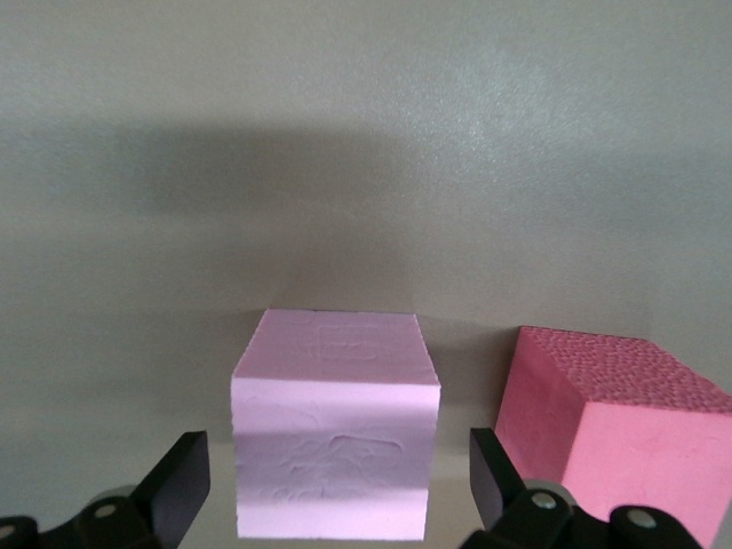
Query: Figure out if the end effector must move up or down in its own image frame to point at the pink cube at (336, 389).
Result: Up.
